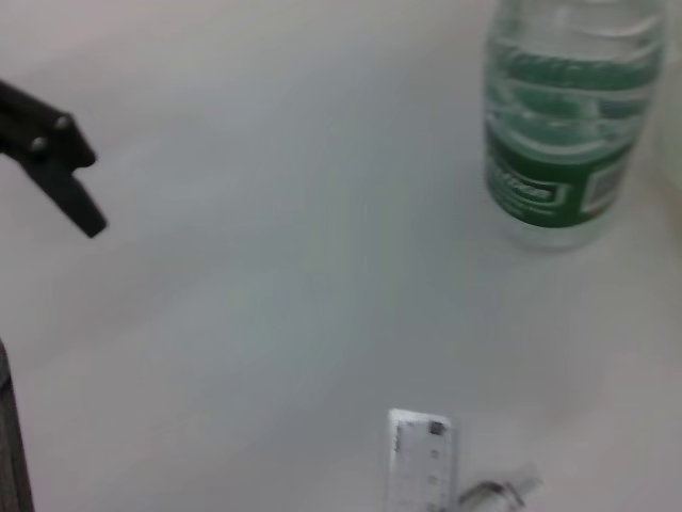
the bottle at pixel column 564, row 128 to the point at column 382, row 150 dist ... 13.7 cm
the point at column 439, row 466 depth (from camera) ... 26.6 cm
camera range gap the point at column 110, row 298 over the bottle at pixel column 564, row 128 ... 11.7 cm
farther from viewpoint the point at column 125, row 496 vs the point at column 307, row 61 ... The point at column 307, row 61
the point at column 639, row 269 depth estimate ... 29.6 cm
